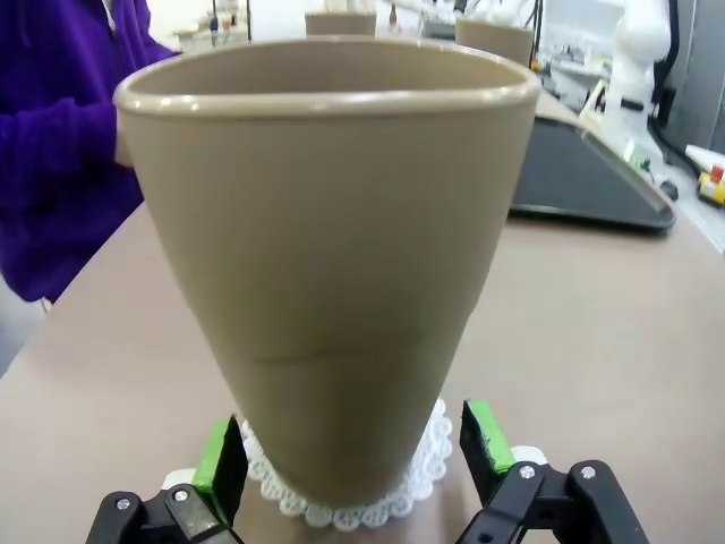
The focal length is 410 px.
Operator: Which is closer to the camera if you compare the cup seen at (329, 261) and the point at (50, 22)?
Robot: the cup seen at (329, 261)
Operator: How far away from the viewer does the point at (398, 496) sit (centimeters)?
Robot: roughly 15.6 cm
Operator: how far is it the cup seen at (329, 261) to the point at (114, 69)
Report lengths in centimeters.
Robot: roughly 56.2 cm
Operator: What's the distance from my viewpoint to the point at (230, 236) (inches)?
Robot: roughly 2.4 in
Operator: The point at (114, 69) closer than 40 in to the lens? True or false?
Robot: true
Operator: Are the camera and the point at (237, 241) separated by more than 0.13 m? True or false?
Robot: false
